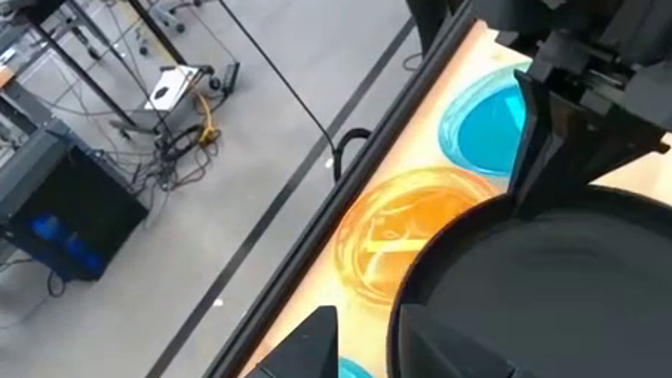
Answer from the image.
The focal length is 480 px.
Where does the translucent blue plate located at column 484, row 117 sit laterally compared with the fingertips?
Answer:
16cm to the right or so.
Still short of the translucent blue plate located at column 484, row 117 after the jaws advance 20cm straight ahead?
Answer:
yes
